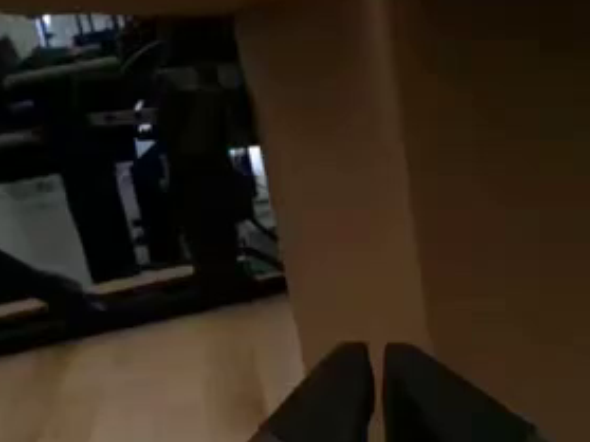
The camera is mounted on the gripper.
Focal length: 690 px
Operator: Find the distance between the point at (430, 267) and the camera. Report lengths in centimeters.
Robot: 20.0 cm or so.
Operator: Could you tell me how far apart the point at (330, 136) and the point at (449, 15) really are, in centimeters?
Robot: My estimate is 6.2 cm.
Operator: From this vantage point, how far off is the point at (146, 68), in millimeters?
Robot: Approximately 622 mm.
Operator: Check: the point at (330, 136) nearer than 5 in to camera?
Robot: No.
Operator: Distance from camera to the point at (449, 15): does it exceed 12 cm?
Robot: Yes.
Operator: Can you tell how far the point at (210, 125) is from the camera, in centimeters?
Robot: Its depth is about 55.7 cm.
